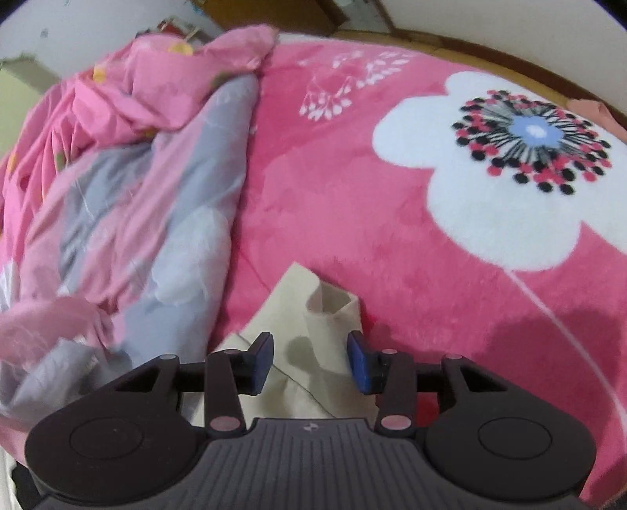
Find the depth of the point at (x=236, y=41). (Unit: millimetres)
Roughly 436 mm.
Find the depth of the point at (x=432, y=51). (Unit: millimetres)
Roughly 943 mm.
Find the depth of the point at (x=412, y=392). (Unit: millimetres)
Roughly 69 mm.
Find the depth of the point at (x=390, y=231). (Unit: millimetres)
Roughly 194 mm.
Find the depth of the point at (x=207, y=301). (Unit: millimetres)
Roughly 240 mm.
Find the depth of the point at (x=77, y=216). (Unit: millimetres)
Roughly 341 mm.
